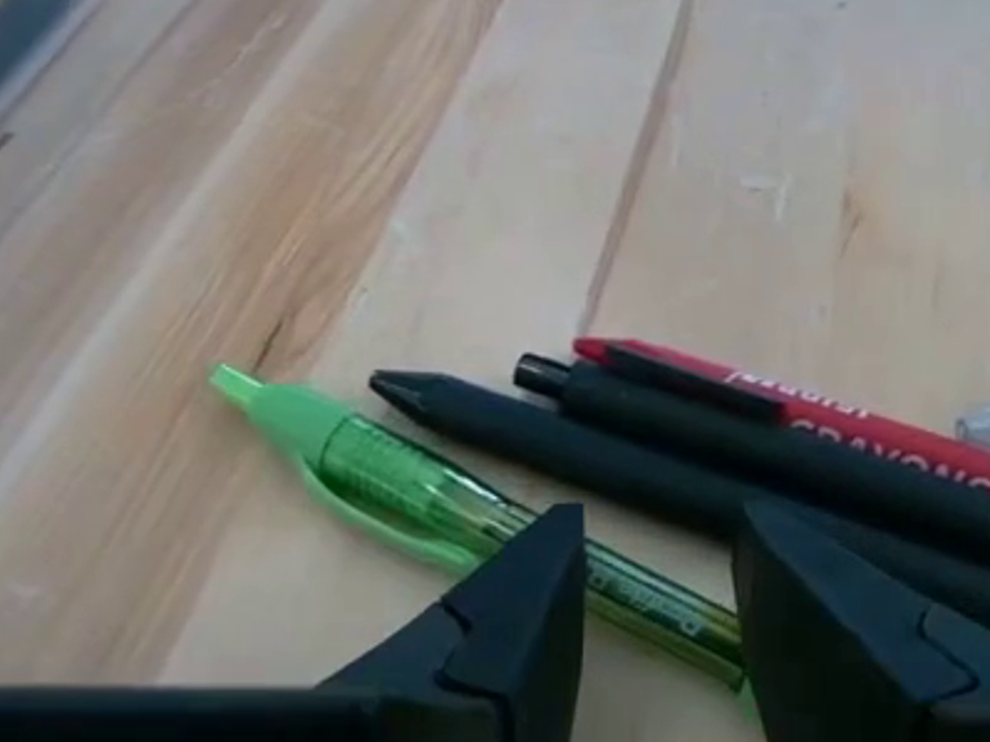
the red crayon at <879, 433> left-right relation to gripper: right
the red crayon at <879, 433> camera depth (inches): 4.7
gripper-frame in-plane fingertip move to the green pen at <440, 492> (inches; positive means left and down): (1.3, -0.1)
offset from gripper axis to the black pen at <787, 485> (inches; use signs: + is left and down): (-0.8, -0.1)
the black pen at <787, 485> ahead of fingertips along the gripper's axis (inches): 0.5
Wrist image vertical direction from the tool axis for the red crayon at <879, 433>: up
